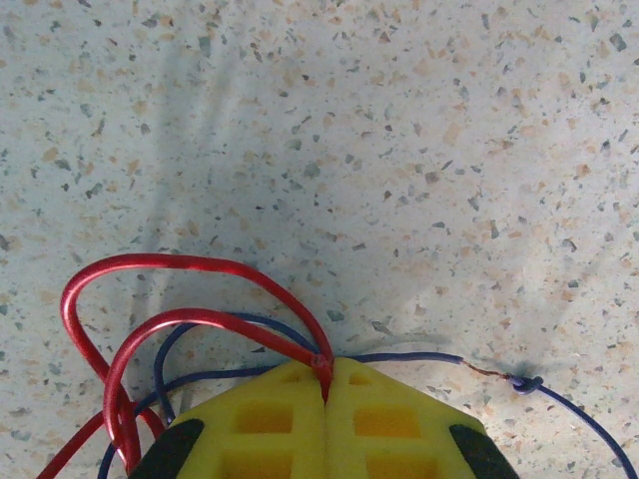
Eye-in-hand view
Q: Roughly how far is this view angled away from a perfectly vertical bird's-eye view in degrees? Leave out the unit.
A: 9
